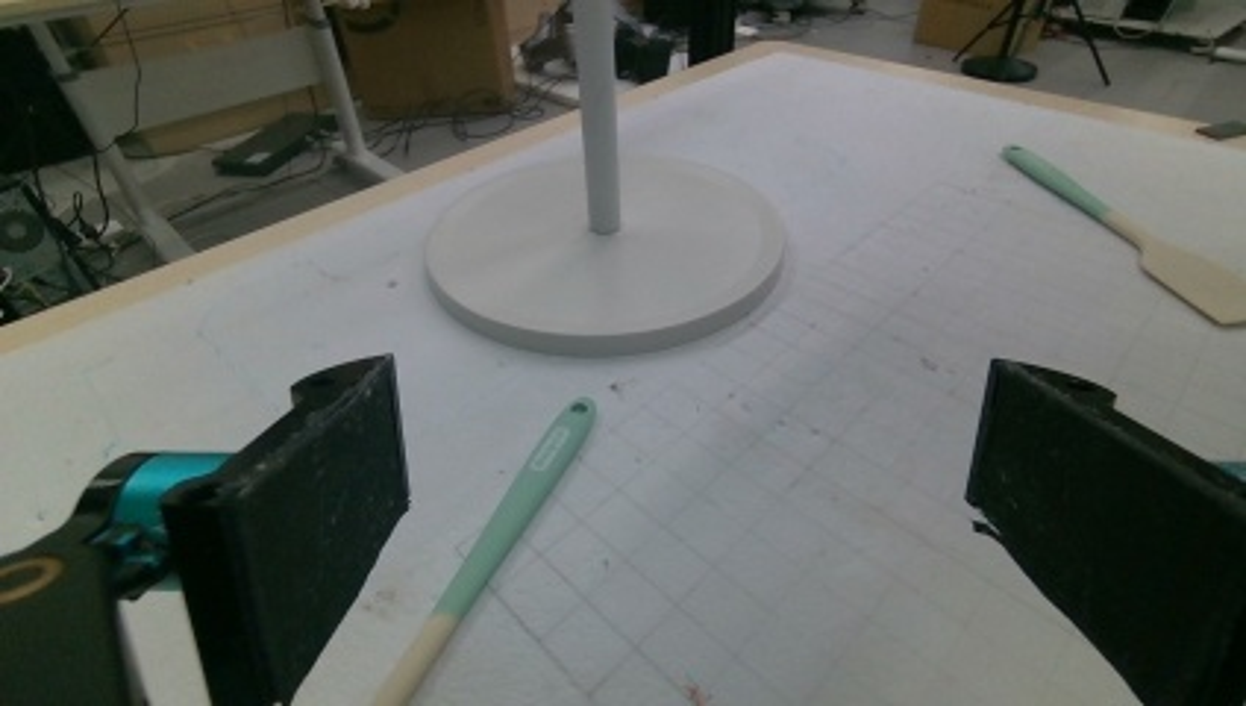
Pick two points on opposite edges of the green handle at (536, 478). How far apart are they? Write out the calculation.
Real span ≈ 10.1 cm
Endpoints: (445, 612), (590, 401)
Span in the image = √((590 − 445)² + (612 − 401)²) = 256 px
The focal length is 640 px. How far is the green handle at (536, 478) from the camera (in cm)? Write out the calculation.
Depth = focal length × real span / span in the image = 640 × 10.1 / 256 = 25.2 cm
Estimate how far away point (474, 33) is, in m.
2.05
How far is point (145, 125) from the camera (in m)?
1.49
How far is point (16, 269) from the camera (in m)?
1.21
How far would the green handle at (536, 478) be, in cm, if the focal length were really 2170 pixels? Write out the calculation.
Depth = focal length × real span / span in the image = 2170 × 10.1 / 256 = 85.6 cm
